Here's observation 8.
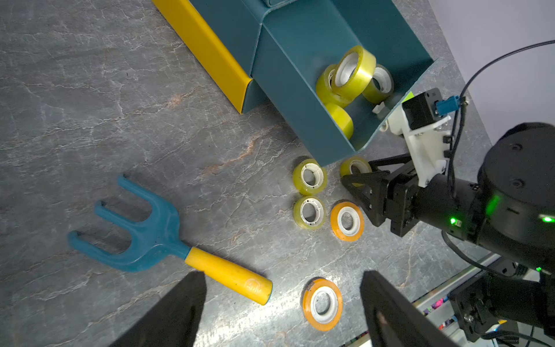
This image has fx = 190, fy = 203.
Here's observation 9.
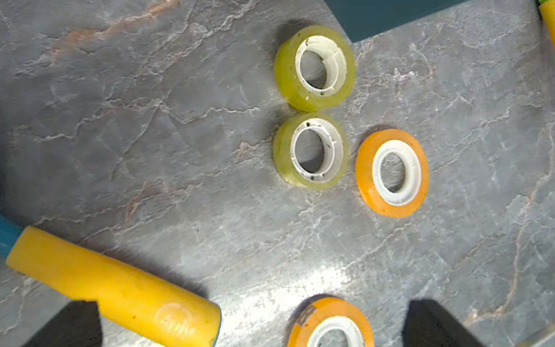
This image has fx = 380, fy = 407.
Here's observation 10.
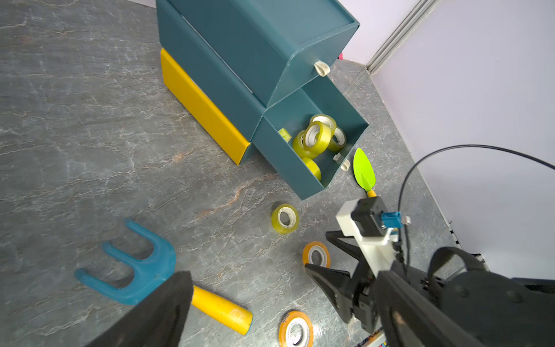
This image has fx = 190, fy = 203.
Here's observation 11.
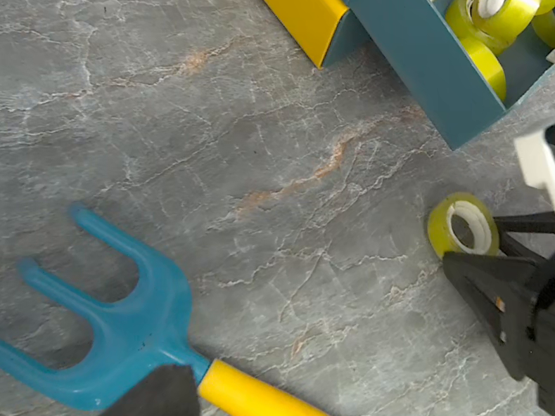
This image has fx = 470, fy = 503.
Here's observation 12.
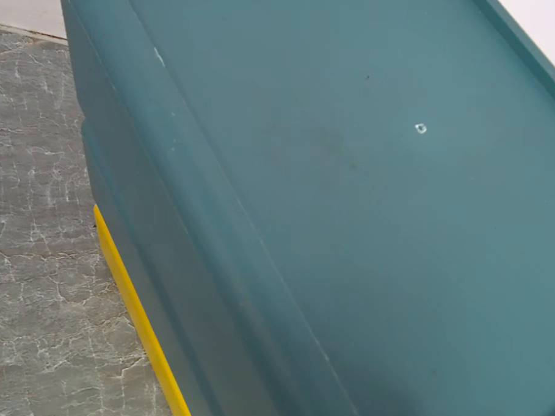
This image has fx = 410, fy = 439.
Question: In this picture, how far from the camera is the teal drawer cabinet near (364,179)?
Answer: 13.6cm

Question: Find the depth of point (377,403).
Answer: 10.2cm

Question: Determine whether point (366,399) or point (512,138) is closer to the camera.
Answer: point (366,399)

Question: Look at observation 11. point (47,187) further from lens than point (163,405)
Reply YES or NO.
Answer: YES

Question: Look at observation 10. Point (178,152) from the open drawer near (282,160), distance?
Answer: 18.3cm

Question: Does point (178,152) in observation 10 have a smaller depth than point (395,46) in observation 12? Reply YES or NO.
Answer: NO

